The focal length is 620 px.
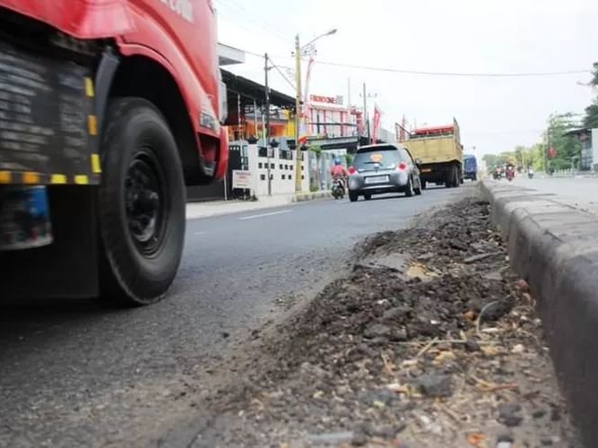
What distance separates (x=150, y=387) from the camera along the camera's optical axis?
7.98 ft

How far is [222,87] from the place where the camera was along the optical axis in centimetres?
527

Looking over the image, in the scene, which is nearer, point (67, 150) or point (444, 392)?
point (444, 392)

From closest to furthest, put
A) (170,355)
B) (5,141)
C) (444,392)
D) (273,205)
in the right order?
(444,392), (5,141), (170,355), (273,205)

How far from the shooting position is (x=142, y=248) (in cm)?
373

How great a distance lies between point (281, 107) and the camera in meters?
36.7

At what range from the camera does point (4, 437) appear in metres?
2.02

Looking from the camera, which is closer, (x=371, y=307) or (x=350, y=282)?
(x=371, y=307)

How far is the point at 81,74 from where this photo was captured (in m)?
2.91

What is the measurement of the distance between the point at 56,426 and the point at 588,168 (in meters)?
81.3

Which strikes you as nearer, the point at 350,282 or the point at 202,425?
the point at 202,425

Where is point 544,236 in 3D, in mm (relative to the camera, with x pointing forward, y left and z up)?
(2621, -1050, -52)

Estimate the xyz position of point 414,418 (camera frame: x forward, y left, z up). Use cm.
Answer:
(186, -35, -59)

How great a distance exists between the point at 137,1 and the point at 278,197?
896 inches

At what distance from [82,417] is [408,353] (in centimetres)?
120

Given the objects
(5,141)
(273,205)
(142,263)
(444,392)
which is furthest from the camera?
(273,205)

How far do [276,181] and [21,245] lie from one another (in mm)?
27141

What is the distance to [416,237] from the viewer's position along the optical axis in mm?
5831

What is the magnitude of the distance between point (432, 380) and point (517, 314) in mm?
793

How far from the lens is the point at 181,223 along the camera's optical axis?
424 cm

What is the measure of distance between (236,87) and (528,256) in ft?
81.6

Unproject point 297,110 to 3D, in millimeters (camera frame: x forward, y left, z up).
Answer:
(29380, 83, 5402)

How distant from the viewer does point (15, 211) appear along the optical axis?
8.71ft
